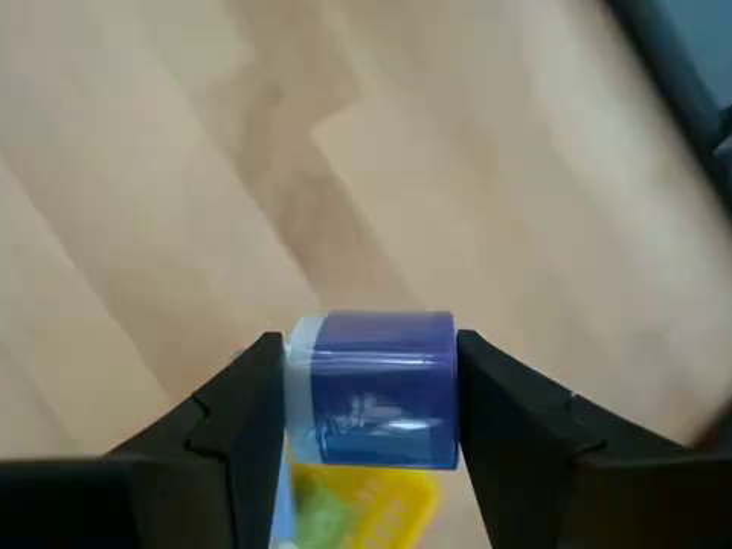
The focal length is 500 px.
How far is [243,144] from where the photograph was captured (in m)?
0.264

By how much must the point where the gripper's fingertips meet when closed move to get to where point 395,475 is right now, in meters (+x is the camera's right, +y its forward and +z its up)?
(0.012, 0.126, -0.077)

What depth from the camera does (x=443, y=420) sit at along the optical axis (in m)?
0.095

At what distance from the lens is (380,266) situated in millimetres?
287

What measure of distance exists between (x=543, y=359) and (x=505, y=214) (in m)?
0.094

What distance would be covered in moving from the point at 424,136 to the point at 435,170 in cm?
2.1

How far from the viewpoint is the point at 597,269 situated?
340 mm

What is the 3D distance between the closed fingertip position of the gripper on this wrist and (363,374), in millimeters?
16

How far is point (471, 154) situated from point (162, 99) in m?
0.184

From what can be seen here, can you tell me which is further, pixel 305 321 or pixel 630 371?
pixel 630 371

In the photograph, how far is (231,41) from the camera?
0.266 m

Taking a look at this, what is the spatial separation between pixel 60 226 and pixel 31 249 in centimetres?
1.7

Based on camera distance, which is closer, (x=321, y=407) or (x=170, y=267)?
(x=321, y=407)

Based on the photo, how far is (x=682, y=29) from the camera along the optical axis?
36.2cm

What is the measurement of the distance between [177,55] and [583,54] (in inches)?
10.57

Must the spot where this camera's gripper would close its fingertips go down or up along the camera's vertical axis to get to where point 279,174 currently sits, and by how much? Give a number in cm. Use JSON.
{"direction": "up", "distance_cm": 7.3}

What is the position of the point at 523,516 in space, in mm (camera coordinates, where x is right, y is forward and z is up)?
(23, 75, -35)

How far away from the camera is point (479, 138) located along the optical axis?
12.45 inches

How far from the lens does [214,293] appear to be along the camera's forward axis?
253mm

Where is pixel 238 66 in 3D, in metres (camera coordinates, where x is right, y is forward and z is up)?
(-0.070, 0.266, 0.114)

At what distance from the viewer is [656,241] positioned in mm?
360

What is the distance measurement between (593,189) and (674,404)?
15.7 centimetres

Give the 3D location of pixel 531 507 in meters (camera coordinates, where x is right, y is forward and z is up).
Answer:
(0.023, 0.073, -0.033)

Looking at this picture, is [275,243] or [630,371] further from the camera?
[630,371]

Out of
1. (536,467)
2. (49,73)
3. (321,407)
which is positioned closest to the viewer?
(536,467)

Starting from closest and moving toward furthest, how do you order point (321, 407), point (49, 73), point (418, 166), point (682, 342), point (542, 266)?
point (321, 407), point (49, 73), point (418, 166), point (542, 266), point (682, 342)

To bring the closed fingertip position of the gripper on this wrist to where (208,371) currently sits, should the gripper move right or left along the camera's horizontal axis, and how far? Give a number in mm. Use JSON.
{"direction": "left", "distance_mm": 83}
